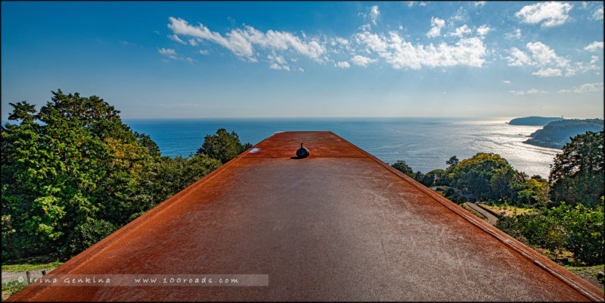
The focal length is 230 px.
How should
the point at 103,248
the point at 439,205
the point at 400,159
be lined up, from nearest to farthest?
the point at 103,248 < the point at 439,205 < the point at 400,159

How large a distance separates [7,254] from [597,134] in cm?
4700

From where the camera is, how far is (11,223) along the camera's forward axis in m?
14.5

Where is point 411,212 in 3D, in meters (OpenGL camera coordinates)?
(1.48, -0.83, -3.14)

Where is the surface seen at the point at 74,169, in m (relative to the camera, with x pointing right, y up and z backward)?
(-13.44, -1.05, -13.61)

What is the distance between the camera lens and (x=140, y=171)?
16.1m

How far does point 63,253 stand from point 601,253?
31058mm

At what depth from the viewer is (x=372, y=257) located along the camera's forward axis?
2.39 metres

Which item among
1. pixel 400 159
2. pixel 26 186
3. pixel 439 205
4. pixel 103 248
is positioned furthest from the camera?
pixel 400 159

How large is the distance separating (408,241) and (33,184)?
19.6m

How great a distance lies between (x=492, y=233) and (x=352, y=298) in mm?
1937

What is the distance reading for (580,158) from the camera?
65.3 feet

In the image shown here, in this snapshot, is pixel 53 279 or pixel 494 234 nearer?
pixel 53 279

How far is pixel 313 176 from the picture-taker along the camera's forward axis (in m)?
4.58

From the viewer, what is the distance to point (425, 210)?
10.4ft

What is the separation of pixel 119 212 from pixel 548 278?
2113 cm

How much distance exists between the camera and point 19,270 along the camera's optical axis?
47.3 feet

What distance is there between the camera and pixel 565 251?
593 inches

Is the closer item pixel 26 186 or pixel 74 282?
pixel 74 282

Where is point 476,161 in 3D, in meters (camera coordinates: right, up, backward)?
(32.61, -1.91, -43.19)

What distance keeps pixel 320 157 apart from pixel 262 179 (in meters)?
2.20

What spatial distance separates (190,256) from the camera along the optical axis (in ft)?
7.86

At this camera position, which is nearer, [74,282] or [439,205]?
[74,282]
